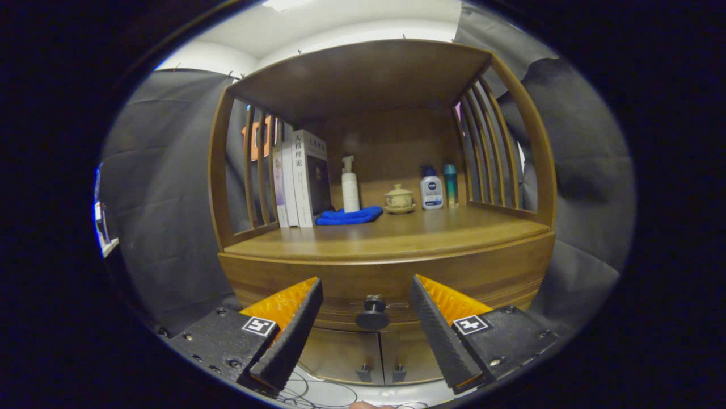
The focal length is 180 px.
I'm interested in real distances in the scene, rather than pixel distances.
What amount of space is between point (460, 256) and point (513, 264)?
95 millimetres

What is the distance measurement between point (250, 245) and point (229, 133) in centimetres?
115.6

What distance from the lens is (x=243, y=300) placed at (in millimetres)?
235

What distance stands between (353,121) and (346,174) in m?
0.21

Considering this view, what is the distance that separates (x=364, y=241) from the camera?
0.27 meters

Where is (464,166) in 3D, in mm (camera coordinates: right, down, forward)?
(296, -143, 490)

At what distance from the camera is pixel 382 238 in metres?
0.28

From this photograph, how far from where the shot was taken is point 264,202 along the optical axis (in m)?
0.39

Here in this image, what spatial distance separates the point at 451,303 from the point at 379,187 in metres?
0.47

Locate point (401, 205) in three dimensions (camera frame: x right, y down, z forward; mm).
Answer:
(86, -5, 470)

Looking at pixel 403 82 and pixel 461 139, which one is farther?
pixel 461 139

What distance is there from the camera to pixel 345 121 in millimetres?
534

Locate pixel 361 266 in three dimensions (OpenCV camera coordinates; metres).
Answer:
(-0.008, 0.079, 0.204)

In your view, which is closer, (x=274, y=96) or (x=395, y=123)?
(x=274, y=96)

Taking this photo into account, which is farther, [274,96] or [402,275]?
[274,96]

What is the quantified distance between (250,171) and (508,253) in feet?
1.64

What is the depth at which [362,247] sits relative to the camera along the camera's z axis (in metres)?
0.24

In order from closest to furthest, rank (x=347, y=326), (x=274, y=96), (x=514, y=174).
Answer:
(x=347, y=326), (x=514, y=174), (x=274, y=96)

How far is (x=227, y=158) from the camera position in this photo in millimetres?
893

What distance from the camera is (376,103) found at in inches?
17.85

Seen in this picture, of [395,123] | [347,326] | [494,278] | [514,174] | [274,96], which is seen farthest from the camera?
[395,123]

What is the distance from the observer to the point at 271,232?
374 millimetres

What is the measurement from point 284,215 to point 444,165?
476mm
